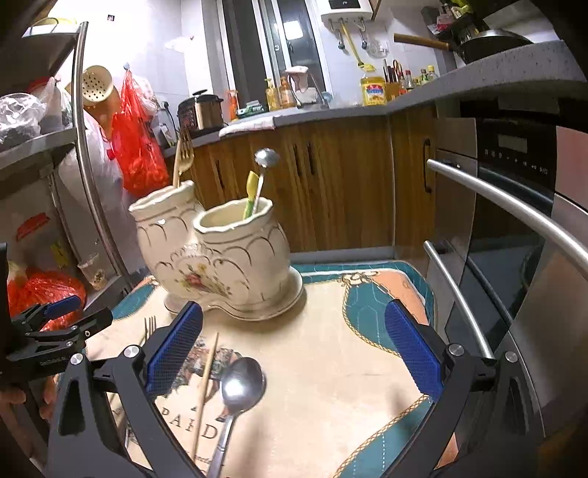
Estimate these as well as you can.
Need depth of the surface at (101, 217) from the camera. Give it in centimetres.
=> 44.5 cm
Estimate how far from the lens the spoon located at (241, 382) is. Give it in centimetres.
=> 15.8 cm
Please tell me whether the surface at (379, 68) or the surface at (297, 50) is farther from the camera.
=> the surface at (297, 50)
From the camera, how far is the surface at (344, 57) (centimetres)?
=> 112.8 cm
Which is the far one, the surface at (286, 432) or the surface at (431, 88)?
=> the surface at (431, 88)
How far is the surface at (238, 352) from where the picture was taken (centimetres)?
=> 20.4 cm
